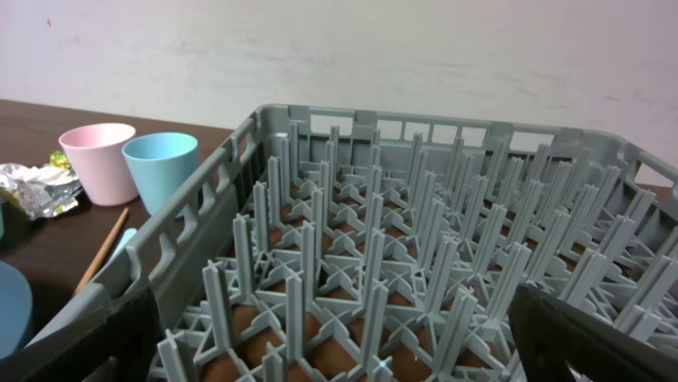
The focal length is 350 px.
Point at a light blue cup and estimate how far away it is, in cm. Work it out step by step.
Pixel: (159, 166)
Opposite edges: (135, 180), (198, 155)
Size in the image = sqrt((198 - 135)**2 + (180 - 155)**2) = 68 px
True size ~ 6.9 cm
Distance = focal length * true size / size in the image = 350 * 6.9 / 68 = 35.5 cm
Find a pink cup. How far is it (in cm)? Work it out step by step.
Pixel: (111, 176)
Opposite edges: (97, 124), (99, 205)
Size in the image = sqrt((99 - 97)**2 + (205 - 124)**2) = 81 px
True size ~ 9.8 cm
Distance = focal length * true size / size in the image = 350 * 9.8 / 81 = 42.3 cm
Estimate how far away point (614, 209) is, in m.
0.419
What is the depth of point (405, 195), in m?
0.464
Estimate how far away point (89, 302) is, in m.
0.182
